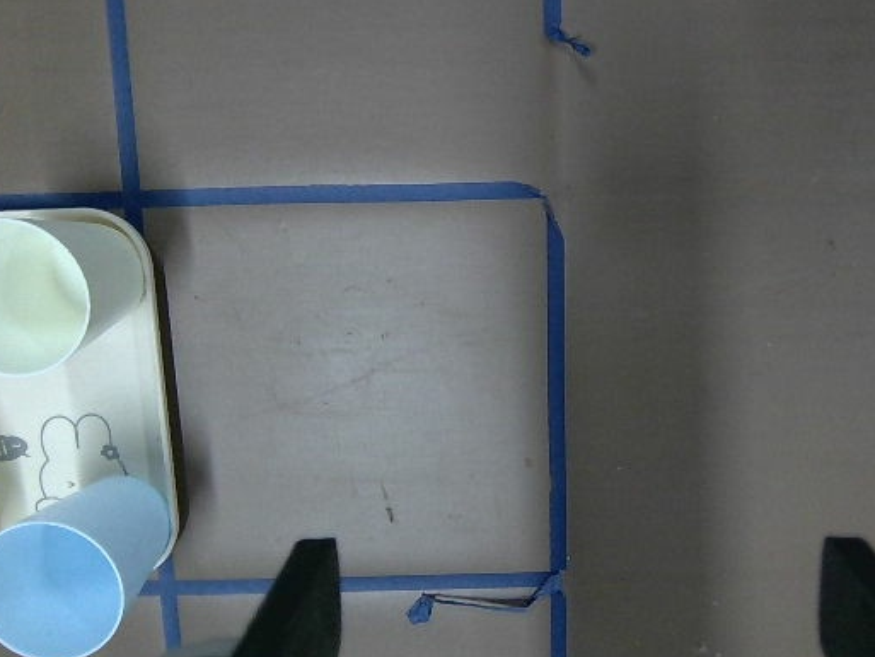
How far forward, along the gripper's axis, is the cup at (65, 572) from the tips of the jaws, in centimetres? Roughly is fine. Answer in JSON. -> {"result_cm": 27}
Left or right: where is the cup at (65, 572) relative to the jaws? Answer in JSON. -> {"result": "left"}
